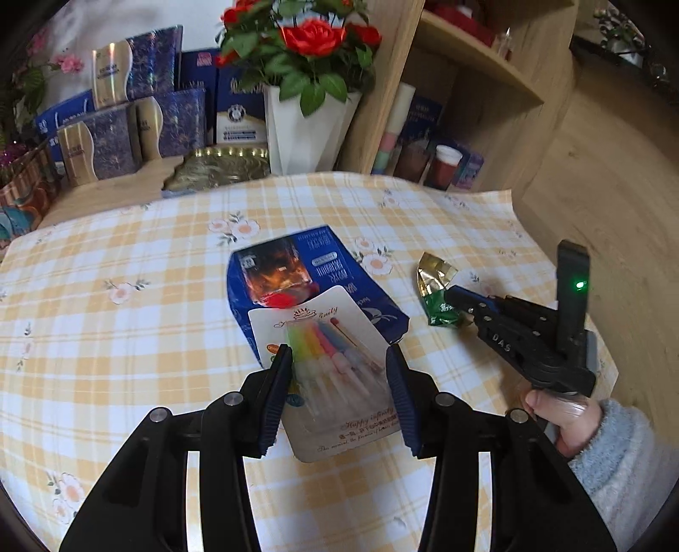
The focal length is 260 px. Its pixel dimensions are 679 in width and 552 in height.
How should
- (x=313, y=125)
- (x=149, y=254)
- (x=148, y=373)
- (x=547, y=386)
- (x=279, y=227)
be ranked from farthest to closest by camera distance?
(x=313, y=125) → (x=279, y=227) → (x=149, y=254) → (x=148, y=373) → (x=547, y=386)

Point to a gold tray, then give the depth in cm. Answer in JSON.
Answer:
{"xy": [216, 168], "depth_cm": 46.4}

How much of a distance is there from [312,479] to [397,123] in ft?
1.78

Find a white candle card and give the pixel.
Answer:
[326, 361]

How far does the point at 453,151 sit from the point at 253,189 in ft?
1.55

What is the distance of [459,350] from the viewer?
0.27 meters

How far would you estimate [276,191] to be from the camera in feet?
1.27

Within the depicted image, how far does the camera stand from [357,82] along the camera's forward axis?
1.090 feet

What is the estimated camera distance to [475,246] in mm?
415

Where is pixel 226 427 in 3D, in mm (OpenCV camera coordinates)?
(-31, 41, 60)

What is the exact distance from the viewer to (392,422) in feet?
0.35

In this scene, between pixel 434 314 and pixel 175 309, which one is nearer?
pixel 175 309

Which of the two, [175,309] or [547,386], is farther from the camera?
[175,309]

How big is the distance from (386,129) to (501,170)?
0.38 m

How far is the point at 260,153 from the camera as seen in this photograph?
534 millimetres

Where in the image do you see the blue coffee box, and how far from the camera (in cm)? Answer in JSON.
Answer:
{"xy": [296, 271], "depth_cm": 26.0}

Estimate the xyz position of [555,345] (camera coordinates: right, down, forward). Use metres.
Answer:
(0.171, 0.050, 0.148)

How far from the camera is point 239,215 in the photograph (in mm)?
337

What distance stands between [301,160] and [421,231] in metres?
0.24

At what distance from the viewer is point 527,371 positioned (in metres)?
0.15
